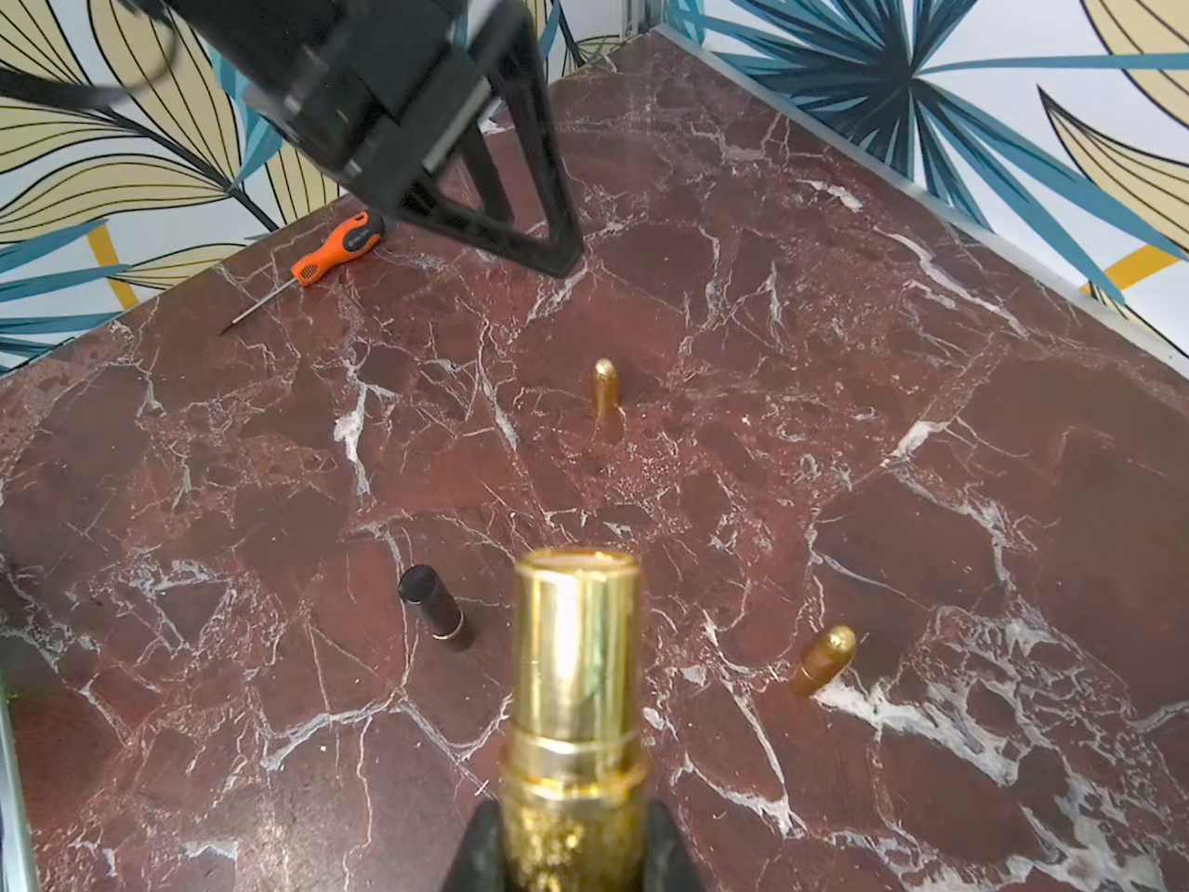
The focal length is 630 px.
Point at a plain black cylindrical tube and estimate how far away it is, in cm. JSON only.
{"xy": [422, 586], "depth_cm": 29.9}
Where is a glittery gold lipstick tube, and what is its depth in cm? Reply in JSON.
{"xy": [576, 768], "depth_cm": 7.4}
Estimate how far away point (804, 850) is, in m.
0.303
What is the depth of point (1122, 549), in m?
0.354
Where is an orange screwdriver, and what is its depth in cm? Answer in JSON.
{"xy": [353, 237], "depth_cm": 51.6}
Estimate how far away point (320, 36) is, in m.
0.169
